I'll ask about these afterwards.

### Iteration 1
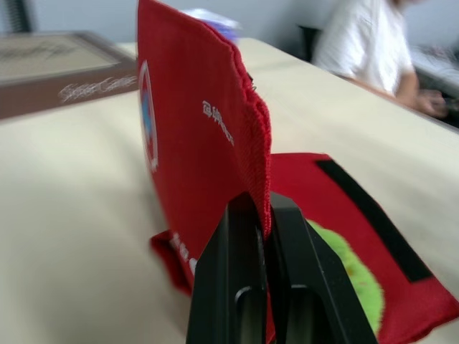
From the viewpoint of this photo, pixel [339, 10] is 89 cm away.
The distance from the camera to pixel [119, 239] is 20 cm.
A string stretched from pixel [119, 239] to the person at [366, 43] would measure 96 cm.
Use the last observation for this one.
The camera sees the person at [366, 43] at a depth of 88 cm.
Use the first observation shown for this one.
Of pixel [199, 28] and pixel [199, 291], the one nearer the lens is pixel [199, 291].

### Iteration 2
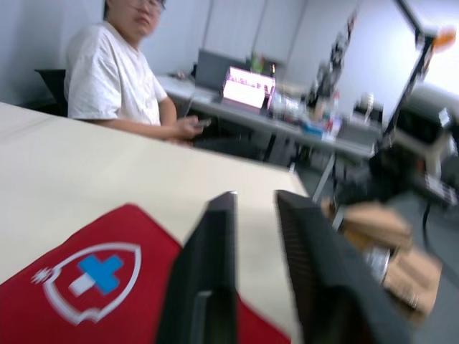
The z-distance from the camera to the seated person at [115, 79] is 86 cm.
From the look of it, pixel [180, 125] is 103 cm from the camera.
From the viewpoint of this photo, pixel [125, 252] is 29 cm away.
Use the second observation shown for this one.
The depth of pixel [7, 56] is 87 cm.
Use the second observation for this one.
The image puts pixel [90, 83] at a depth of 81 cm.
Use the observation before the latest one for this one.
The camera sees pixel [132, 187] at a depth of 24 cm.
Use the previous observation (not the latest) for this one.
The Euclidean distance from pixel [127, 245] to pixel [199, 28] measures 15 cm.
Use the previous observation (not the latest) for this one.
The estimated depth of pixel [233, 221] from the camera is 7 cm.
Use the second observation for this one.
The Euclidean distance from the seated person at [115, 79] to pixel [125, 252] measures 72 cm.
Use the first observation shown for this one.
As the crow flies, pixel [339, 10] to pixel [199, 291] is 105 cm.
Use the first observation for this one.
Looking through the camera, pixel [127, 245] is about 20 cm away.
